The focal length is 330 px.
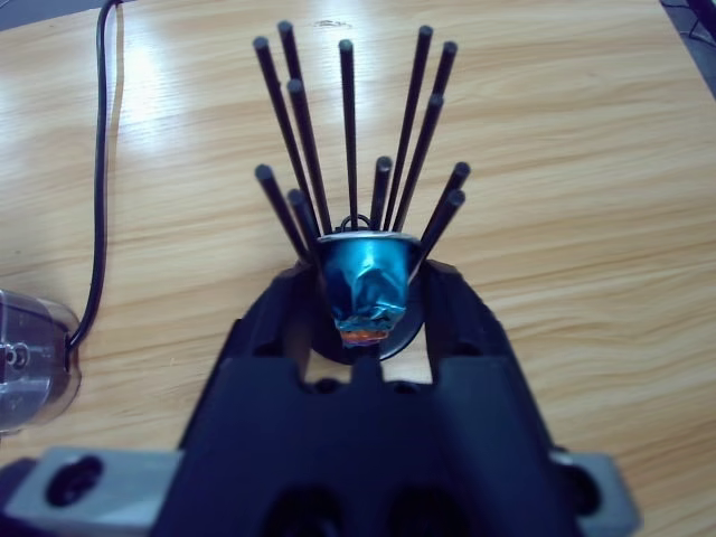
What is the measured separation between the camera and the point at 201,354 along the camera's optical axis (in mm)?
253

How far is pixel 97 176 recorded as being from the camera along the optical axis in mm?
283

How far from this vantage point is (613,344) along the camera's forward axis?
0.261 metres

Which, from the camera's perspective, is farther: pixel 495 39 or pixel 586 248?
pixel 495 39

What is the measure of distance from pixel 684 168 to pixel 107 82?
549mm

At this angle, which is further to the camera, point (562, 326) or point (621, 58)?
point (621, 58)

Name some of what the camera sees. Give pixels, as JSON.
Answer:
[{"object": "crumpled blue capsule", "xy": [368, 285]}, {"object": "black rod holder", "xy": [351, 134]}, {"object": "black cable", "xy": [102, 168]}]

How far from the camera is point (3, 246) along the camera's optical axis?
0.887 ft

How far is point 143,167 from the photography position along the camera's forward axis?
290 mm

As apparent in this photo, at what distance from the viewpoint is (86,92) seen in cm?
30.7

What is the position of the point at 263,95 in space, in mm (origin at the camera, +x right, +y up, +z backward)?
(-97, 176, -310)

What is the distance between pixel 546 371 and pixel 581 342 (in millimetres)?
38

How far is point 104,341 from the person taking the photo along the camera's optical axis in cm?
25.4

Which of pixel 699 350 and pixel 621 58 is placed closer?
pixel 699 350

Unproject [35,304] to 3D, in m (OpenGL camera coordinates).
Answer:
(-0.238, -0.015, -0.233)

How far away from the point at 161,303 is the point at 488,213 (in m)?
0.278

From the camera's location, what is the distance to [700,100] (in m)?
0.319

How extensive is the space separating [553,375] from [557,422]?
0.034m
